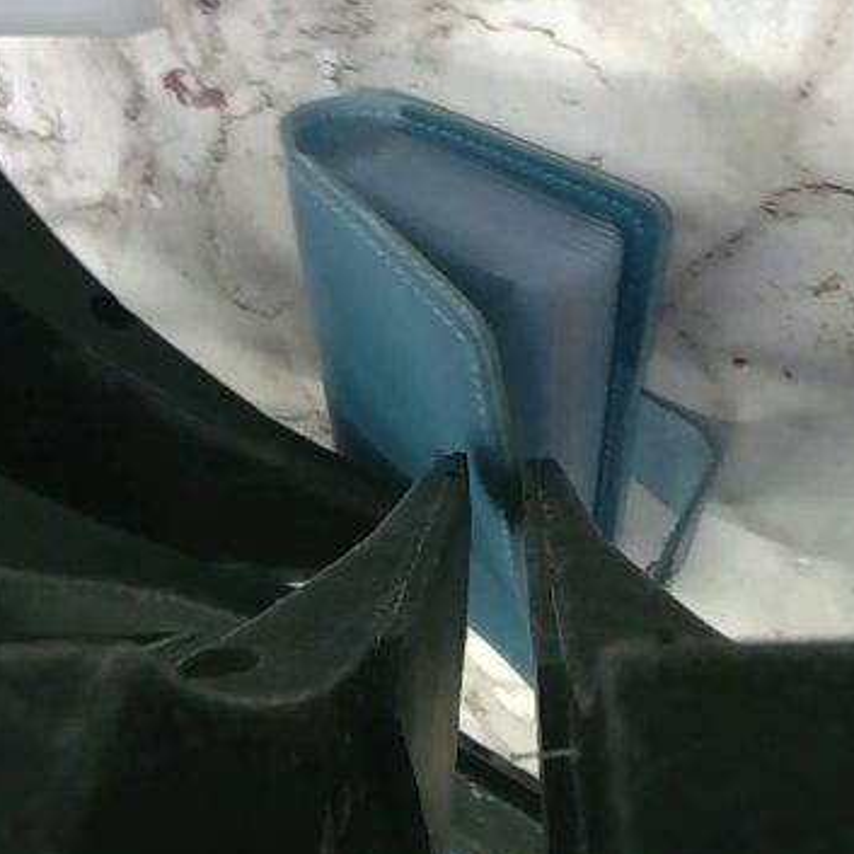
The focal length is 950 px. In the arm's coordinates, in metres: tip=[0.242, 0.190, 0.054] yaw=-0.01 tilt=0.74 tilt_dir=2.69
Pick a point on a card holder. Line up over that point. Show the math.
Card holder: at (482, 267)
Where the gripper would land: (574, 417)
Error right in the picture ≈ -0.009 m
Error up in the picture ≈ 0.031 m
Picture right, in the arm's axes = (cos(yaw), sin(yaw)) = (cos(-0.01), sin(-0.01)) = (1.000, -0.010)
Picture up, in the arm's axes = (-sin(yaw), cos(yaw)) = (0.010, 1.000)
Move = error right × picture right + error up × picture up = -0.009 × (1.000, -0.010) + 0.031 × (0.010, 1.000) = (-0.009, 0.031) m
Goal = tip + move = (0.242, 0.190) + (-0.009, 0.031) = (0.233, 0.221) m
Distance to move = √((-0.009)² + 0.031²) = 0.032 m
Lined up before moving (within 0.02 m)? 0.032 ≥ 0.02, so no
